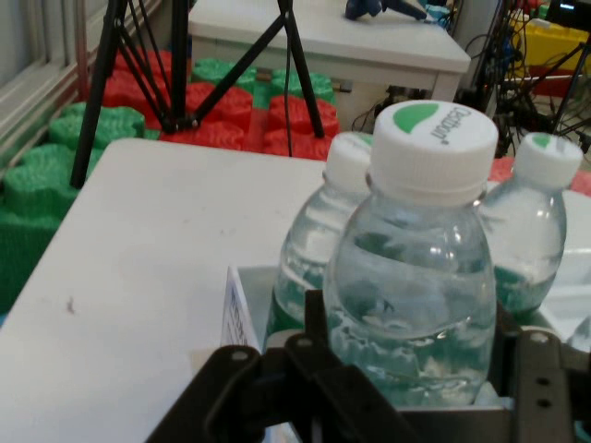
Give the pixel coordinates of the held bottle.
column 410, row 278

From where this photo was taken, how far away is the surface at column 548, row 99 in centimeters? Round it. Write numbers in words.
Two hundred seventy-six centimetres

